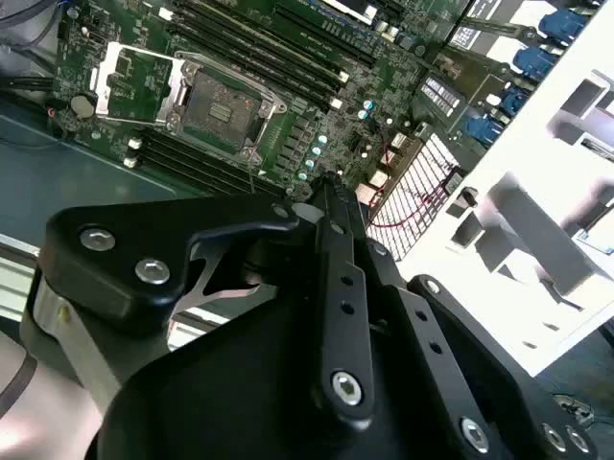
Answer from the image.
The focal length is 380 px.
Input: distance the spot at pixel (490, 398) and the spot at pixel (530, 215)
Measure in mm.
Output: 315
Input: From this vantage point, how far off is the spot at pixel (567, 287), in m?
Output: 0.277
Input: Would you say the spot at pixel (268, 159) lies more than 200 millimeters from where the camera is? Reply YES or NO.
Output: YES
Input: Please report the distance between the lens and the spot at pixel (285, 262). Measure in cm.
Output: 11.1
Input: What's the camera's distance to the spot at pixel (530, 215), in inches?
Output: 13.9
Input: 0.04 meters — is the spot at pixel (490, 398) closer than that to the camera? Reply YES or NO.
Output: NO
